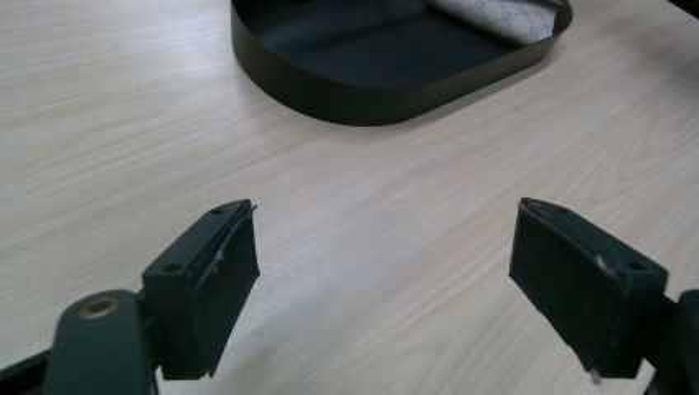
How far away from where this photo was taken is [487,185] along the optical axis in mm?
209

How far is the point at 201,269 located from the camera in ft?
0.227

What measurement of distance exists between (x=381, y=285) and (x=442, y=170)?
82mm

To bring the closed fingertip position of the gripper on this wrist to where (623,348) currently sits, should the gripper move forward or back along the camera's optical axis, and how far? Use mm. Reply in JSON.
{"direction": "back", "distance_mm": 46}

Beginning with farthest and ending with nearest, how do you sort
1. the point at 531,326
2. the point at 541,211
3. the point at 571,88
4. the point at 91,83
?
the point at 571,88 > the point at 91,83 > the point at 531,326 > the point at 541,211

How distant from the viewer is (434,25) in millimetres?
289

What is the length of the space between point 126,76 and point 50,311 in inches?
4.98

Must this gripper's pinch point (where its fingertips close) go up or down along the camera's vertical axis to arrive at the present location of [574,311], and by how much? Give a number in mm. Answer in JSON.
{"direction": "down", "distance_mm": 17}

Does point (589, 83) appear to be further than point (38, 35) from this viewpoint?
Yes

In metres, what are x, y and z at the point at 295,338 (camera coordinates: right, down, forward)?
(-0.021, 0.056, 0.142)

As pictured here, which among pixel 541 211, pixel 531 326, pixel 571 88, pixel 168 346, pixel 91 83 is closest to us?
pixel 168 346

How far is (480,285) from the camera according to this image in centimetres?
17.2

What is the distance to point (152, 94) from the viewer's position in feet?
0.627

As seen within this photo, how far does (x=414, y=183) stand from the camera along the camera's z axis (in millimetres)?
197

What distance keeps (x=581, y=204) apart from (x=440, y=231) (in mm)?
100

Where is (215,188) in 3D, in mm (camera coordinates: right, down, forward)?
(-64, -4, 170)

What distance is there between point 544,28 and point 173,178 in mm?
303

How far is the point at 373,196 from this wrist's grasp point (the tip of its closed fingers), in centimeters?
7.4

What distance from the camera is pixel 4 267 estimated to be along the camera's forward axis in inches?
5.26

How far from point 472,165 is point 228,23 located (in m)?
0.183

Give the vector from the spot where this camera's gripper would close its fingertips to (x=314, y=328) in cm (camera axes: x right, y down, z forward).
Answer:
(-2.4, 4.6, 3.2)

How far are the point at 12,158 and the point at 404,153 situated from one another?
18.8cm

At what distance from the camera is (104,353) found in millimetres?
52

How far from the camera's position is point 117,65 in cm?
19.7

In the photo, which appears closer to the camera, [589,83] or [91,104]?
[91,104]

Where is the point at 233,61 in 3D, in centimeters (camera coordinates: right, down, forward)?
(-7.1, -8.3, 21.8)

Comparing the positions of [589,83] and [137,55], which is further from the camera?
[589,83]
